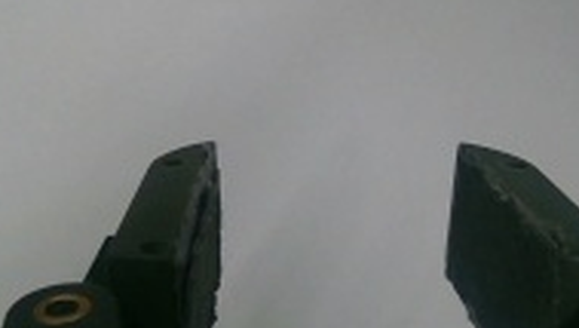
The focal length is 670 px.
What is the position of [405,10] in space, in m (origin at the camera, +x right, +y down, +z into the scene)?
(0.044, -0.058, 0.254)

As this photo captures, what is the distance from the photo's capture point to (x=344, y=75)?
0.236 metres

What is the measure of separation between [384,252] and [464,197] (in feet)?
0.339

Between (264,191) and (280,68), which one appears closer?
(264,191)

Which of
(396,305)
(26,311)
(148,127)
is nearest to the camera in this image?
(26,311)

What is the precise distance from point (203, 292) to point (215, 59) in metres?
0.161

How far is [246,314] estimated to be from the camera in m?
0.189

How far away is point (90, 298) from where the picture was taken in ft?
0.236

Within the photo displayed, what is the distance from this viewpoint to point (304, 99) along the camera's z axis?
229 millimetres

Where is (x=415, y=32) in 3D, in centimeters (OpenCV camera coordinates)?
(4.7, -4.9, 24.9)

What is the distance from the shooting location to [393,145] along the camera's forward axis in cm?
22.2

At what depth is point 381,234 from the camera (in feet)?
0.673

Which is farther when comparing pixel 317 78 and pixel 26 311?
pixel 317 78

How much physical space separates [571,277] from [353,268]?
12.7 centimetres

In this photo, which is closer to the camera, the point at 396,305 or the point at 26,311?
the point at 26,311

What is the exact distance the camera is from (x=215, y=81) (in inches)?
9.08

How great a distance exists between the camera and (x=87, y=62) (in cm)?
23.1

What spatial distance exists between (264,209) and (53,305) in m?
0.136

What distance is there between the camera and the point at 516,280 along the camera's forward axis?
8.4 centimetres

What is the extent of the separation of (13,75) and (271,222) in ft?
0.340

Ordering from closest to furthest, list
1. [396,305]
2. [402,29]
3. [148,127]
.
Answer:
1. [396,305]
2. [148,127]
3. [402,29]

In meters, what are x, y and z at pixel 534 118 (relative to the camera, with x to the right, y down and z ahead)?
(0.085, -0.016, 0.232)
